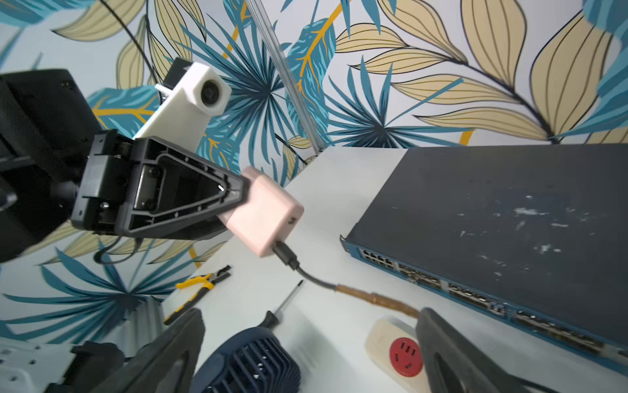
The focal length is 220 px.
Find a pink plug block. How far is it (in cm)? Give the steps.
Pixel: (262, 221)
Endpoints: (237, 236), (279, 186)
Size in the image = sqrt((279 - 237)**2 + (236 - 186)**2) = 65 px
Real size ~ 4.0 cm
Distance = focal length * real size / size in the image = 220 * 4.0 / 65 = 13.5 cm
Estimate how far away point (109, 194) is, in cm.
14.2
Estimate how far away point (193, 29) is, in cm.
59.8
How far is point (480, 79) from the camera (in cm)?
43.2
